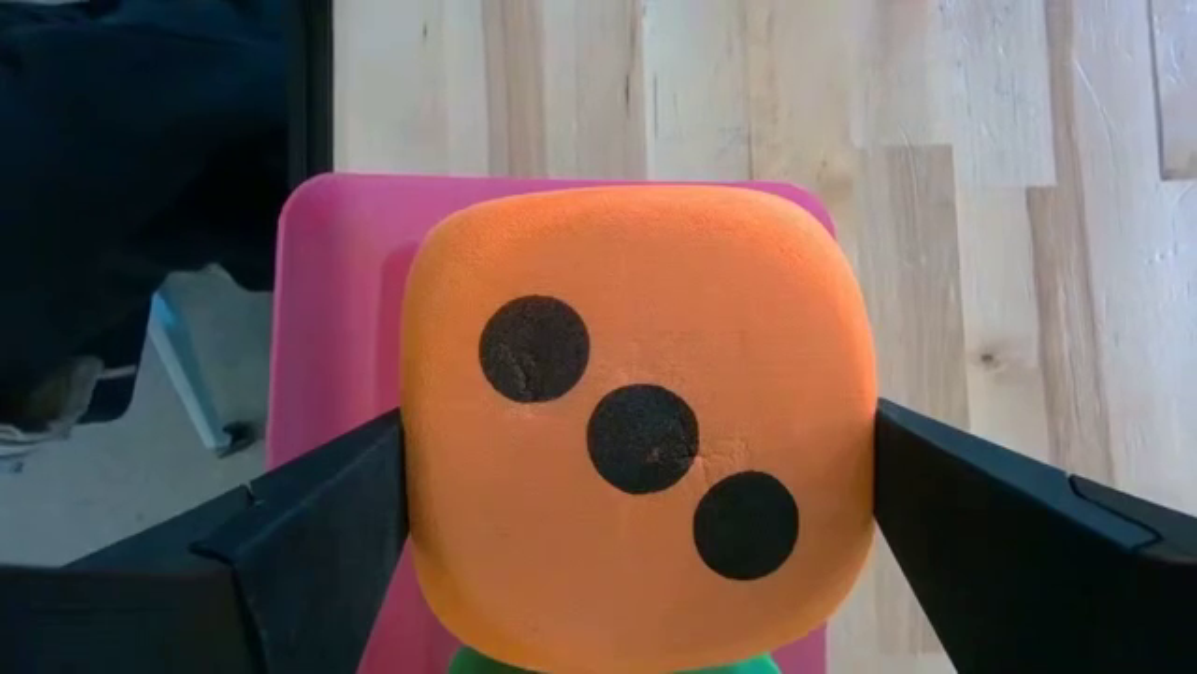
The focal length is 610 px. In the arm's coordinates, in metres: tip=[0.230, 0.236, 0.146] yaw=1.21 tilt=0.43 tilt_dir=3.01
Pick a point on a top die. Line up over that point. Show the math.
Top die: at (638, 422)
Going straight down, the gripper lands at: (654, 435)
Error right in the image ≈ -0.002 m
Error up in the image ≈ 0.003 m
Image right, in the arm's axes = (cos(yaw), sin(yaw)) = (cos(1.21), sin(1.21)) = (0.353, 0.936)
Image up, in the arm's axes = (-sin(yaw), cos(yaw)) = (-0.936, 0.353)
Move = error right × image right + error up × image up = -0.002 × (0.353, 0.936) + 0.003 × (-0.936, 0.353) = (-0.004, -0.001) m
Goal = tip + move = (0.230, 0.236) + (-0.004, -0.001) = (0.226, 0.235) m
Distance to move = √((-0.004)² + (-0.001)²) = 0.004 m
Lined up already (within 0.02 m)? 0.004 < 0.02, so yes
